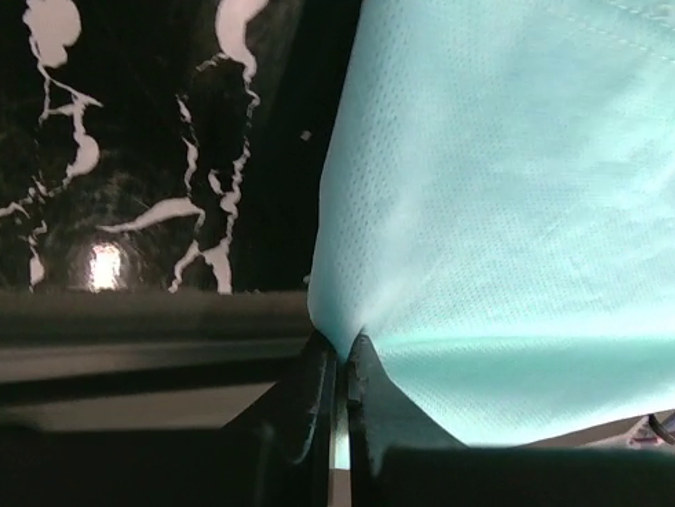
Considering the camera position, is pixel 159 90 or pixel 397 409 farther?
pixel 159 90

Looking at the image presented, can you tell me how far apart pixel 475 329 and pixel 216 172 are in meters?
0.099

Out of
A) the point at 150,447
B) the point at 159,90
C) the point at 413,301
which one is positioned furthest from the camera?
the point at 413,301

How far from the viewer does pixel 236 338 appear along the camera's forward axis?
0.172 meters

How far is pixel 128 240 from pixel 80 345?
0.128 ft

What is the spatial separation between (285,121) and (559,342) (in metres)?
0.141

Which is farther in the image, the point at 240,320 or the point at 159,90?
the point at 240,320

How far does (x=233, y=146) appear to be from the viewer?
127mm

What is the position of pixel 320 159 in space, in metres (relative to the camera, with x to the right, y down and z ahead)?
(-0.004, -0.024, 0.139)

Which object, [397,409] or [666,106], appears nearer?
[397,409]

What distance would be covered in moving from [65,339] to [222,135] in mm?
72

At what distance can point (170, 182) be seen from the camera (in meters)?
0.126

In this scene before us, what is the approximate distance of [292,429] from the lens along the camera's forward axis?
0.079 metres

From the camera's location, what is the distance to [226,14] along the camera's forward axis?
0.107 m

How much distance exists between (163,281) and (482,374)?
0.113m

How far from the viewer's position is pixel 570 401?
213 millimetres

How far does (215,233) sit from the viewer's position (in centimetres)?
14.1

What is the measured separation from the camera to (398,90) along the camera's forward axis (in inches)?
5.03

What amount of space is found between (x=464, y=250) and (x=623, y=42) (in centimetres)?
7.1

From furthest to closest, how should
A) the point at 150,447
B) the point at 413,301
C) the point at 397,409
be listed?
1. the point at 413,301
2. the point at 397,409
3. the point at 150,447

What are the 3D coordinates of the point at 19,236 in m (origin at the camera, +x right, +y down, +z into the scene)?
(-0.070, -0.004, 0.120)

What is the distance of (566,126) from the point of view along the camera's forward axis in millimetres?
155

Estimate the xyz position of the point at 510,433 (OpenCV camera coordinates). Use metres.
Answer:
(0.064, 0.067, 0.195)
